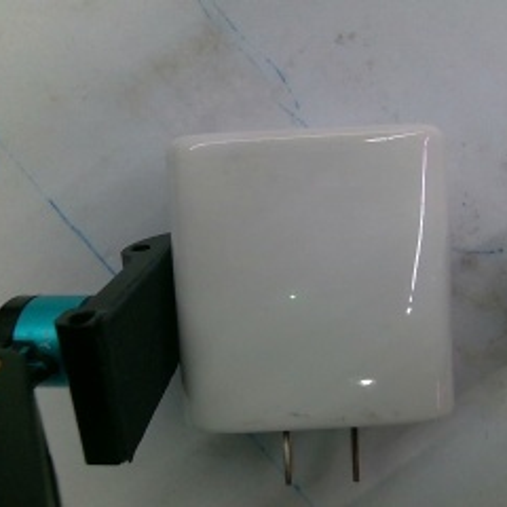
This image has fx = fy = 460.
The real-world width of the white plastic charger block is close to 4.3 centimetres.
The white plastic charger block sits 7.4 centimetres from the camera.
